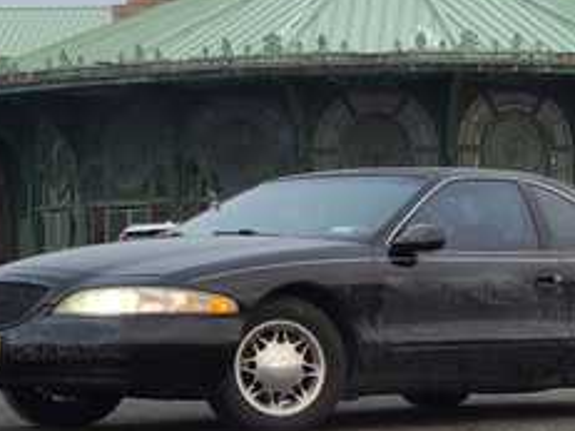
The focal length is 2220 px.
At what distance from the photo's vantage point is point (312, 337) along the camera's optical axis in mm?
11258

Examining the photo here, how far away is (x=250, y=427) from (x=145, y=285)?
878 mm

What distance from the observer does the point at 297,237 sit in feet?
38.6

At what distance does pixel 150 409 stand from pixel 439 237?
2670 mm

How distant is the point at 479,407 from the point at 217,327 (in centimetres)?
322

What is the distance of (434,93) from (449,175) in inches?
1490

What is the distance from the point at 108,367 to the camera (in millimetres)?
10783

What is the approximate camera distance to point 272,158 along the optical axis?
51.6 meters

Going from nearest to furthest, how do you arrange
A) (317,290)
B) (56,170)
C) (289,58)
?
(317,290) → (289,58) → (56,170)

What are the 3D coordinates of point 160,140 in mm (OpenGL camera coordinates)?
(-3009, 1776, -52989)

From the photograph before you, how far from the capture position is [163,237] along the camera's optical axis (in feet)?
39.2

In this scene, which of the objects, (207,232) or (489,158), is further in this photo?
(489,158)

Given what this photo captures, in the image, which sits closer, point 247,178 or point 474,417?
point 474,417

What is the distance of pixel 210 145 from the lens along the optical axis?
2064 inches

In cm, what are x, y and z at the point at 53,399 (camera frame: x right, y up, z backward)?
(-125, -99, -1205)

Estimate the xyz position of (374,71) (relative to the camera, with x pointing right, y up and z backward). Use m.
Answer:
(1.86, 3.08, -47.33)

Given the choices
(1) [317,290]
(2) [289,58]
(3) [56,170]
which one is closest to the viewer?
(1) [317,290]

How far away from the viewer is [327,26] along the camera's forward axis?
51241 mm

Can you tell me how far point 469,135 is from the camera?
2003 inches

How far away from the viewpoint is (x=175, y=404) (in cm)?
1409

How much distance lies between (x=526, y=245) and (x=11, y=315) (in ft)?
10.2

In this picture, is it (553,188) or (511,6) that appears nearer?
(553,188)

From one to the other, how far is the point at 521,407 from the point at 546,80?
37258mm
